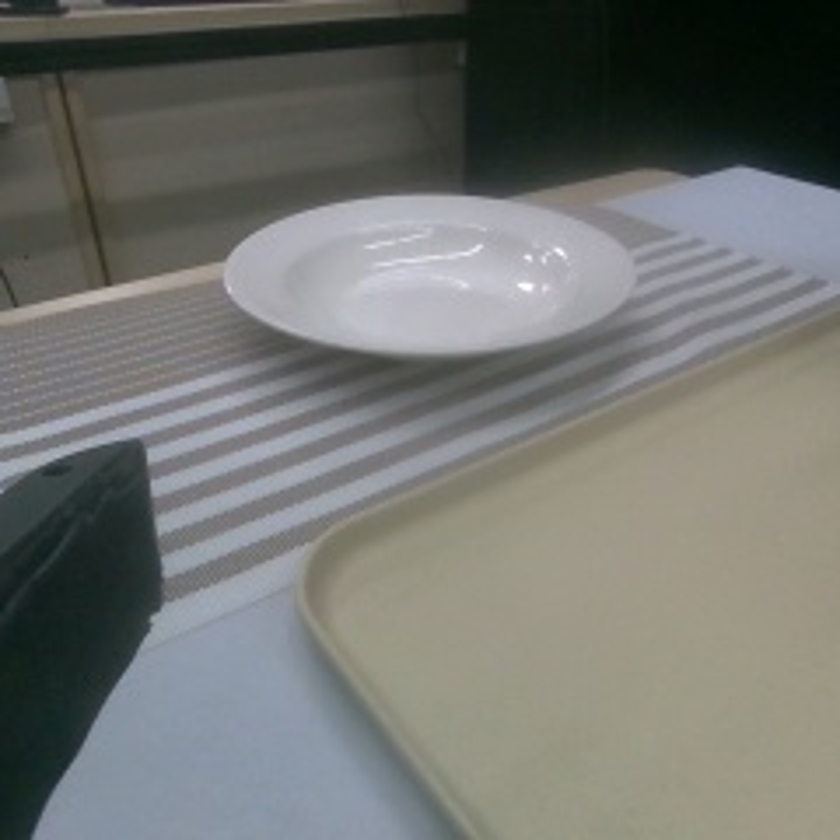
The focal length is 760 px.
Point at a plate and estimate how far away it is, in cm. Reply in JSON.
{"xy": [432, 274], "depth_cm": 45.2}
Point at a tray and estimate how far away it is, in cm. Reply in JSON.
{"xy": [743, 579], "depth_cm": 25.0}
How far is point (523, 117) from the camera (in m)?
1.533
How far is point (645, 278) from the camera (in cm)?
46.9
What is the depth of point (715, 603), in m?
0.241
